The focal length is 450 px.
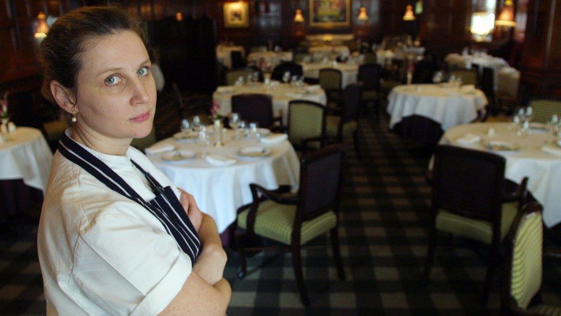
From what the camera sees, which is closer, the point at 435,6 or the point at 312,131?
the point at 312,131

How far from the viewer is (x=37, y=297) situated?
3.26 m

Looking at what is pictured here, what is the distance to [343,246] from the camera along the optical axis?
3900 millimetres

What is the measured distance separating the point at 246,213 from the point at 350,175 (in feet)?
8.50

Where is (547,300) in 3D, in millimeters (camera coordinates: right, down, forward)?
(1790, 952, 3031)

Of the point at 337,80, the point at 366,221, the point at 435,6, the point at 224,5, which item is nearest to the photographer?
the point at 366,221

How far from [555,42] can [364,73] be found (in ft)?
9.53

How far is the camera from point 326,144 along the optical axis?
4973 millimetres

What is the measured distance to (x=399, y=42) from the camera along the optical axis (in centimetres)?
1406

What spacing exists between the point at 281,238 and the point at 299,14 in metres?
14.0

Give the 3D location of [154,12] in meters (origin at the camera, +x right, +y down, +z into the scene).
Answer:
(-3.32, -3.81, 11.91)

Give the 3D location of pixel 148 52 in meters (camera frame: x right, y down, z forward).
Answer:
(-0.37, -0.29, 1.25)

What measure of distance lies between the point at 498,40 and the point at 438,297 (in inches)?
424

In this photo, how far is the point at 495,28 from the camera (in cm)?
1213

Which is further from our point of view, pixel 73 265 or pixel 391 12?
pixel 391 12

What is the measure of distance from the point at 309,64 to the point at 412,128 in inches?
175

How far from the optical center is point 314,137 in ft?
15.7

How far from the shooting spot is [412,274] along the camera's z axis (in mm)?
3426

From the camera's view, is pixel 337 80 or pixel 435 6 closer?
pixel 337 80

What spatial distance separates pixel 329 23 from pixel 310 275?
14.5 meters

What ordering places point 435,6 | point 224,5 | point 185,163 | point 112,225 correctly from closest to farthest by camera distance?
point 112,225 → point 185,163 → point 435,6 → point 224,5

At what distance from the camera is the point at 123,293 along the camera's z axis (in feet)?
2.89

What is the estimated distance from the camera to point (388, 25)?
1642 centimetres
